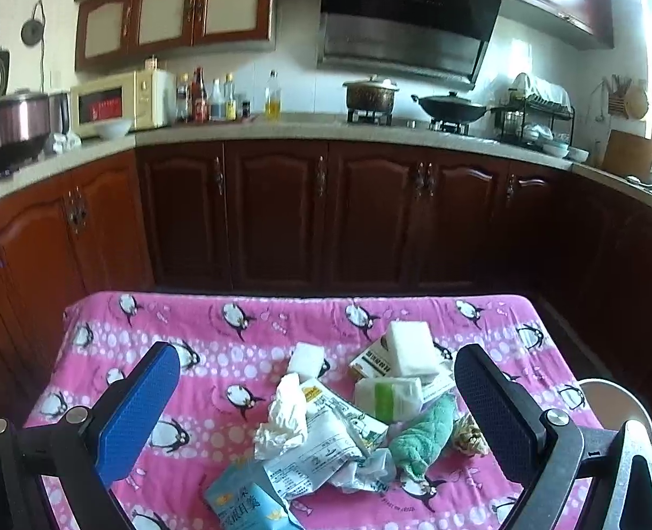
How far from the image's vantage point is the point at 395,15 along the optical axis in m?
1.241

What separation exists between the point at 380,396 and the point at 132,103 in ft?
5.043

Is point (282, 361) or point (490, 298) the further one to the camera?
point (490, 298)

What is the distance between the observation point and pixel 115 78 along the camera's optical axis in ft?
3.661

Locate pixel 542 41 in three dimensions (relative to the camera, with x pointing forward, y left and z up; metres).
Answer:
(1.420, -1.431, 1.436)

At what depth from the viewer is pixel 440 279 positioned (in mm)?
1511

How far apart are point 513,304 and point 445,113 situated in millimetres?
1158

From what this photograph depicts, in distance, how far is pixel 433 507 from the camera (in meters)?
0.267

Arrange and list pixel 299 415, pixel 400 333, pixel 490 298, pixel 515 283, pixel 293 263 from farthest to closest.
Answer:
pixel 515 283 > pixel 293 263 > pixel 490 298 > pixel 400 333 > pixel 299 415

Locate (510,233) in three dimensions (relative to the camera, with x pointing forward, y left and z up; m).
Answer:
(1.414, -0.892, 0.149)

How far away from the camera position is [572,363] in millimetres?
1144

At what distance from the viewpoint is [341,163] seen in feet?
4.051

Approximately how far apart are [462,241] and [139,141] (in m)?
1.478

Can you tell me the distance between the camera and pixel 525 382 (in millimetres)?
420

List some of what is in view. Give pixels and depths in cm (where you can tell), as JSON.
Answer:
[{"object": "pink penguin cloth", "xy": [194, 422], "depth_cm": 35.8}, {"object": "white round bin", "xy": [613, 406]}, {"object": "blue snack bag", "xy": [255, 513], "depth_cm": 21.6}, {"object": "white block", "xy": [410, 350], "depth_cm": 42.4}, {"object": "green cloth", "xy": [421, 435], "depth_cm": 30.4}]

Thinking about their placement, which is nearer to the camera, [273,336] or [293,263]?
[273,336]

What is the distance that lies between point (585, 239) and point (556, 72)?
1241mm

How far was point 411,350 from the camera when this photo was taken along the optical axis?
424 millimetres
